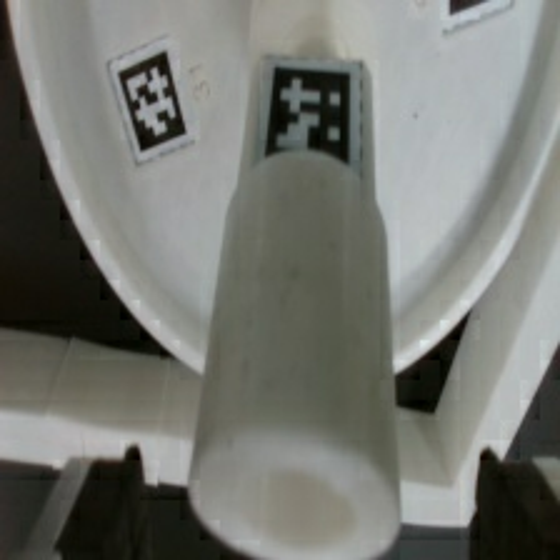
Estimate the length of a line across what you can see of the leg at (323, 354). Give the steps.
Real size: about 3.6 cm
Opposite edges: (208, 354), (391, 354)
Size in the image = 391 - 208 = 183 px
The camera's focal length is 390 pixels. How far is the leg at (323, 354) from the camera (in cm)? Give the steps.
Depth = focal length * real size / size in the image = 390 * 3.6 / 183 = 7.7 cm
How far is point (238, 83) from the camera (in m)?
0.149
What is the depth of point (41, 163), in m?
0.164
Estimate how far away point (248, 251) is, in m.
0.080
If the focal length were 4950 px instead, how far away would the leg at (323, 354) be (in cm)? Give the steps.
Depth = focal length * real size / size in the image = 4950 * 3.6 / 183 = 97.4 cm
